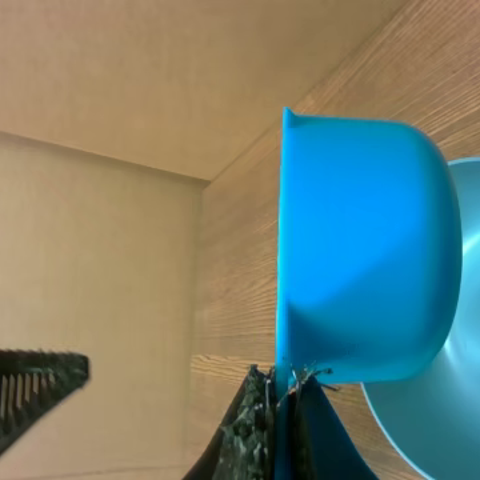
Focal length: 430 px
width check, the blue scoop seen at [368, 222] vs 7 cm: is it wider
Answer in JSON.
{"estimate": false}
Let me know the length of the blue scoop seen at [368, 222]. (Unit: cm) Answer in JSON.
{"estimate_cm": 6.7}
